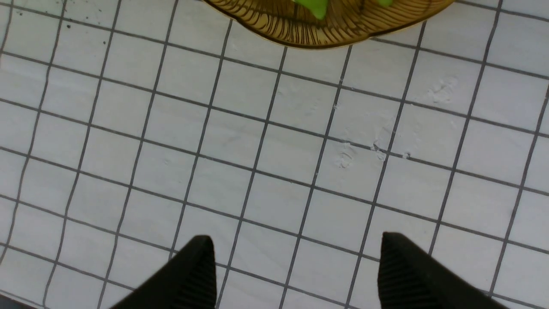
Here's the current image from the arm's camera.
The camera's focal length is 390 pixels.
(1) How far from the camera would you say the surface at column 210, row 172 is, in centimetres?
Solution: About 31.7 cm
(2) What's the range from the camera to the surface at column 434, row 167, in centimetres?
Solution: About 29.6 cm
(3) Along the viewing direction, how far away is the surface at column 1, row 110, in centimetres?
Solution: About 34.0 cm
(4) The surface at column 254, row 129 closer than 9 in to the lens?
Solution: No
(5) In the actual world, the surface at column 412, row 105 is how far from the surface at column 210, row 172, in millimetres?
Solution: About 167 mm
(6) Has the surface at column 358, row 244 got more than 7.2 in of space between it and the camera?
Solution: Yes
